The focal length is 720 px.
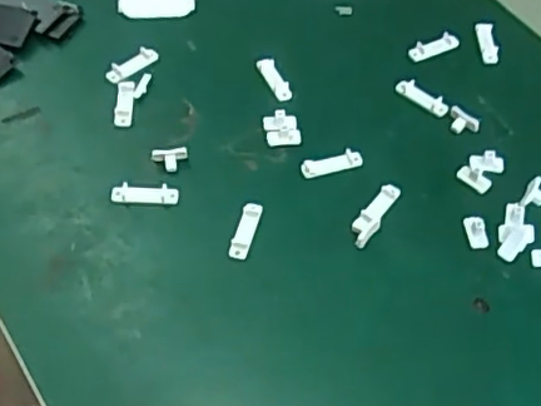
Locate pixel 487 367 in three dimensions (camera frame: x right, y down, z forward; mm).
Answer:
(110, 83, 354)

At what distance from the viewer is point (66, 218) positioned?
1.355 feet

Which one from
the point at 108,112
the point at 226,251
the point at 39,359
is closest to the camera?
the point at 39,359

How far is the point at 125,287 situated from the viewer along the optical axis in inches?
15.26

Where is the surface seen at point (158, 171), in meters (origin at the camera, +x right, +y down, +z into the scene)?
(-0.065, -0.018, 0.430)

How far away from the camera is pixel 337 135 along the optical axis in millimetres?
452

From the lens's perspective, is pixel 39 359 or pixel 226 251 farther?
pixel 226 251

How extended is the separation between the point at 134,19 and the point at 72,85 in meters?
0.076

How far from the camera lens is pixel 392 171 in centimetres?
43.5

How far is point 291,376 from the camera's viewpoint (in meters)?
0.353

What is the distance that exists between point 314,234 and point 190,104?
0.416 feet

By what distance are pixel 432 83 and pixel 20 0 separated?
0.926 ft

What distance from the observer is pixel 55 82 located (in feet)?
1.576

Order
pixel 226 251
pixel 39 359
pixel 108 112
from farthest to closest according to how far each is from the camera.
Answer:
1. pixel 108 112
2. pixel 226 251
3. pixel 39 359

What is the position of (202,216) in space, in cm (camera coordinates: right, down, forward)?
(-3.9, 0.8, 41.6)

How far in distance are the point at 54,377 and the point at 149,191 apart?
4.79 inches

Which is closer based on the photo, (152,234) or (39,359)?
(39,359)

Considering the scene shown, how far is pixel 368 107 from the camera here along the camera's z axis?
0.472 m

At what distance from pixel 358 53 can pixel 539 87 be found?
0.125 meters

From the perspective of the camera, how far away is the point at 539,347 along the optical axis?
14.25 inches

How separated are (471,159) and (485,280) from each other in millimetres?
83

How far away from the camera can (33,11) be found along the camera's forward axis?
1.655ft
